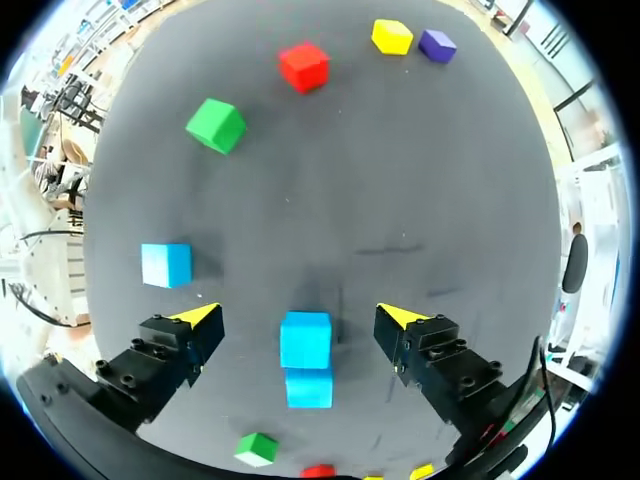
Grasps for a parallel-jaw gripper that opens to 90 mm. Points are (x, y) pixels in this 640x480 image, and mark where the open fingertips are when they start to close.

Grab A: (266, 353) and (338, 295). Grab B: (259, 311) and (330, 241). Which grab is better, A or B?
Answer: A

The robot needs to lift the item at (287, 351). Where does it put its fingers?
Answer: [[270, 332], [345, 334]]

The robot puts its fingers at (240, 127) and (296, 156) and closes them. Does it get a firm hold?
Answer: No

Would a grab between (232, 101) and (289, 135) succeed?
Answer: No

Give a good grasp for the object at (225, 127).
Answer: [[211, 162], [232, 103]]

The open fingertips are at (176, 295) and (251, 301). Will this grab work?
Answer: No

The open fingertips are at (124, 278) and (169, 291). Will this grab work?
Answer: No

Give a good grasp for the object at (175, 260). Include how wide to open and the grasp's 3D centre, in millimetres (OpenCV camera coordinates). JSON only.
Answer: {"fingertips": [[158, 226], [191, 302]], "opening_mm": 69, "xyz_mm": [-106, 24, 144]}

